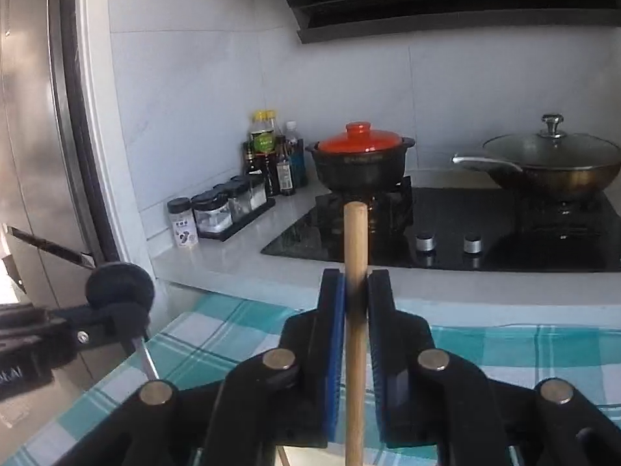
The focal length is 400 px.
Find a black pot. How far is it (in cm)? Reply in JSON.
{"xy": [357, 174], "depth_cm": 84.7}
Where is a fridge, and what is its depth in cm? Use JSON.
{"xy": [47, 215], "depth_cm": 88.5}
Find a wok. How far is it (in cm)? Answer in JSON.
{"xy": [556, 165], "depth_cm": 63.5}
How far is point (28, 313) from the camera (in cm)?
15.4
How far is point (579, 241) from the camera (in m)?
0.67
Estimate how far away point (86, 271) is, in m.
0.85
